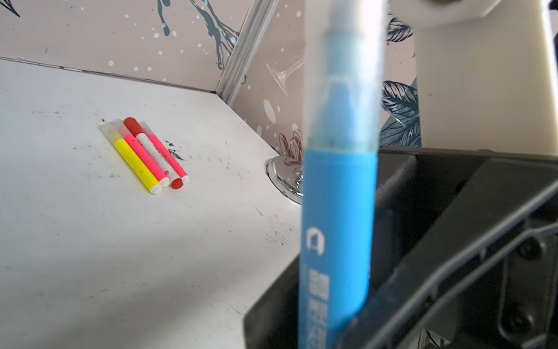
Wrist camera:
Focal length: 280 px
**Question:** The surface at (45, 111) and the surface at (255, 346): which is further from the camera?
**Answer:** That's the surface at (45, 111).

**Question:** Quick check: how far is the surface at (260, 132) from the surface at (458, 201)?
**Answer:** It comes to 78 centimeters.

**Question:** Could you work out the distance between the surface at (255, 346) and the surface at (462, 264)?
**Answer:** Roughly 5 centimeters.

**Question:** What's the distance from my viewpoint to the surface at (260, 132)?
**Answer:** Depth: 84 centimeters.

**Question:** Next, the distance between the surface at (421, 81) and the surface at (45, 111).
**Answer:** Somewhere around 49 centimeters.

